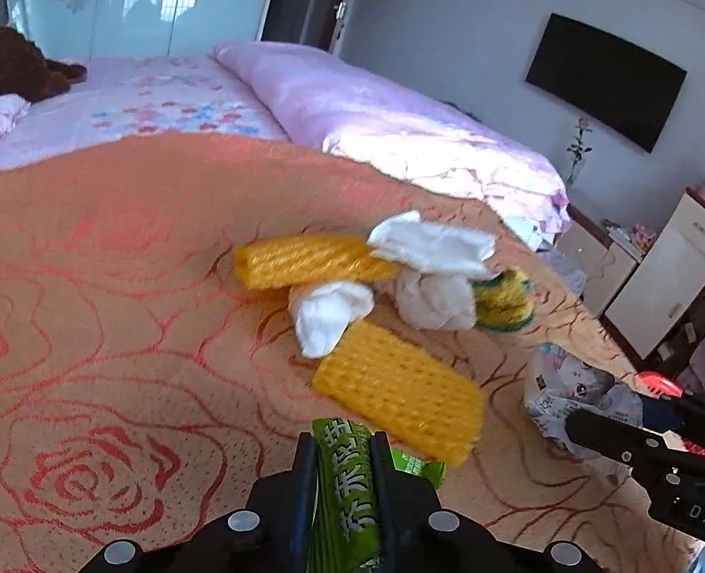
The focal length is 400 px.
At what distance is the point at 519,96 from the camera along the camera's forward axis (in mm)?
2183

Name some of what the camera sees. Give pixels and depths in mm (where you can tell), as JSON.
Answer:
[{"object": "pink bed", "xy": [371, 106], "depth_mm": 825}, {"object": "dresser", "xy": [682, 268]}, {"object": "wall television", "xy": [604, 80], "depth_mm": 1620}, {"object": "green snack wrapper", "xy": [346, 505], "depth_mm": 87}, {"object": "orange rose-patterned tablecloth", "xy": [47, 339], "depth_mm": 149}]

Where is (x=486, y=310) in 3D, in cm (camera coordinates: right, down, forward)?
(8.8, 1.4, 25.2)

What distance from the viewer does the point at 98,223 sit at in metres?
0.23

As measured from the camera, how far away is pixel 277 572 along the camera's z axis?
0.187ft

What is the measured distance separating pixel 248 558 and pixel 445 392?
5.20 inches

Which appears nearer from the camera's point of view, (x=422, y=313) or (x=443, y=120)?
(x=422, y=313)

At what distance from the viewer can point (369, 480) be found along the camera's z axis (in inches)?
3.68

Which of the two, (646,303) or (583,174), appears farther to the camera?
(583,174)

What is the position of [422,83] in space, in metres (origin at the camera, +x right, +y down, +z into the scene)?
(0.572, -1.670, 2.941)

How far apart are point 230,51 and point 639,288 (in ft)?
6.78

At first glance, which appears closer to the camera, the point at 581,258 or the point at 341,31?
the point at 581,258

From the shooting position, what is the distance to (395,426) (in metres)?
0.16

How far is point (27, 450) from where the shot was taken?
107 millimetres

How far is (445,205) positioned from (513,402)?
262 millimetres

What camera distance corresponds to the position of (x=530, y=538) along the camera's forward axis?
14.3 cm

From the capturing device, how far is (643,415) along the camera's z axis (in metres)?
0.17

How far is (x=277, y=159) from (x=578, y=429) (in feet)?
1.23
